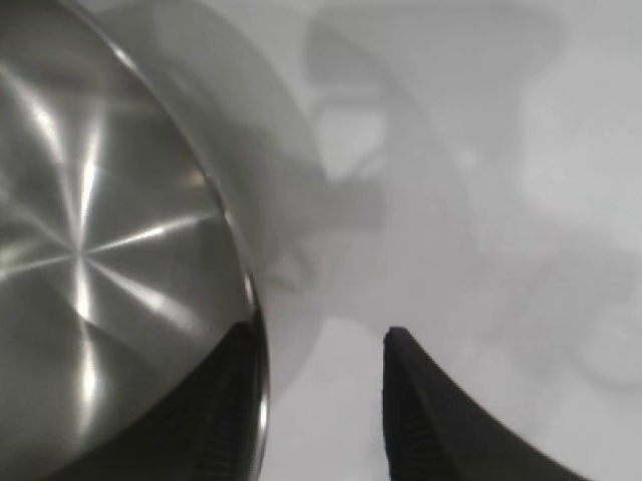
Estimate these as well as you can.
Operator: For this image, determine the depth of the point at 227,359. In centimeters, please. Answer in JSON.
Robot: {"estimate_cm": 10.0}
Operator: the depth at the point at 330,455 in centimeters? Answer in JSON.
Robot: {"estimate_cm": 20.0}
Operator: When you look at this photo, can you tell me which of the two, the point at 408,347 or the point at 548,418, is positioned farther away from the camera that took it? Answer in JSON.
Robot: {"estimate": "point at 548,418"}
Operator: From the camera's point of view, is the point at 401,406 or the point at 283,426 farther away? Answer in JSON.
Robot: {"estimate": "point at 283,426"}
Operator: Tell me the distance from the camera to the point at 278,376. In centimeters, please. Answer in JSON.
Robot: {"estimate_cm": 20.1}
